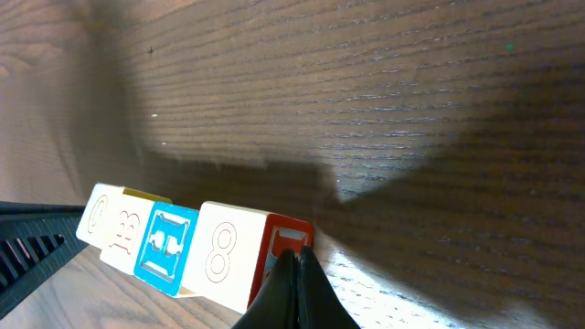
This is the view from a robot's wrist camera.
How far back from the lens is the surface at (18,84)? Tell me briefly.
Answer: The depth of the surface at (18,84) is 31.0 cm.
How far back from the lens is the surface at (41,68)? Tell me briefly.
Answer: Relative to the camera, the surface at (41,68) sits at a depth of 26.6 cm.
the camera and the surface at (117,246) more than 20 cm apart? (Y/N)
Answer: N.
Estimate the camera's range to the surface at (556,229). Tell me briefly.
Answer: The surface at (556,229) appears at a camera distance of 7.1 cm.
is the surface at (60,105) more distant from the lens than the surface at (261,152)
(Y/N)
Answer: Y.
